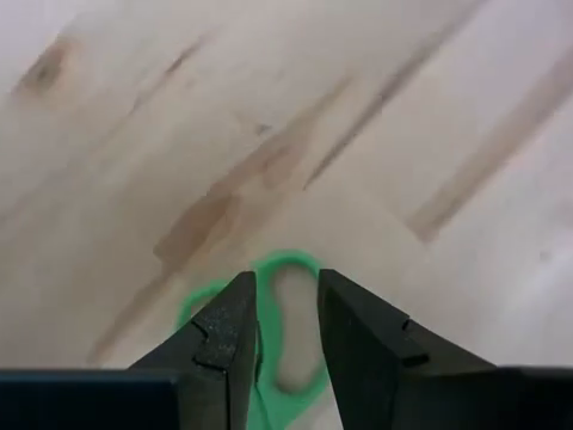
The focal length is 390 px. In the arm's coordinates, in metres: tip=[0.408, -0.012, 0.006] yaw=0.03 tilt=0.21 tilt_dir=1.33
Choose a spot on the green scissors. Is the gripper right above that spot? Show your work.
Green scissors: pixel (276, 407)
Going straight down, the gripper lands at: (278, 266)
Error right in the image ≈ -0.001 m
Error up in the image ≈ -0.052 m
Image right, in the arm's axes = (cos(yaw), sin(yaw)) = (cos(0.03), sin(0.03)) = (1.000, 0.030)
Image up, in the arm's axes = (-sin(yaw), cos(yaw)) = (-0.030, 1.000)
Move = error right * image right + error up * image up = -0.001 * (1.000, 0.030) + (-0.052) * (-0.030, 1.000) = (0.001, -0.052) m
New position = tip + move = (0.408, -0.012) + (0.001, -0.052) = (0.409, -0.064) m
Distance to move = sqrt(0.001^2 + (-0.052)^2) = 0.052 m
Lined up (within 0.02 m)? 0.052 >= 0.02, so no
